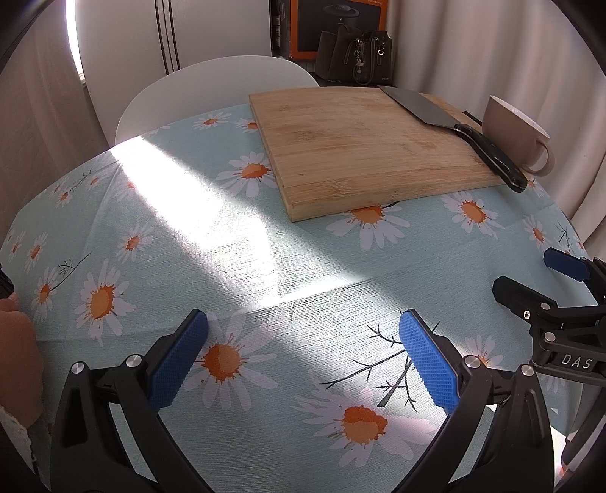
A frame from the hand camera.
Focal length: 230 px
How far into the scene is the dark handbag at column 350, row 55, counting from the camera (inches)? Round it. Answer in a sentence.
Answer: The dark handbag at column 350, row 55 has a depth from the camera of 24 inches.
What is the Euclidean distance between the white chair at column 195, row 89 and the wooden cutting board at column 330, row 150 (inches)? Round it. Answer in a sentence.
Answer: The 3D distance between the white chair at column 195, row 89 and the wooden cutting board at column 330, row 150 comes to 13 inches.
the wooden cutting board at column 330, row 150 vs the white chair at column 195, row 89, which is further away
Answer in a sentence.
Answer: Comparing how far the wooden cutting board at column 330, row 150 and the white chair at column 195, row 89 are from the camera, the farther is the white chair.
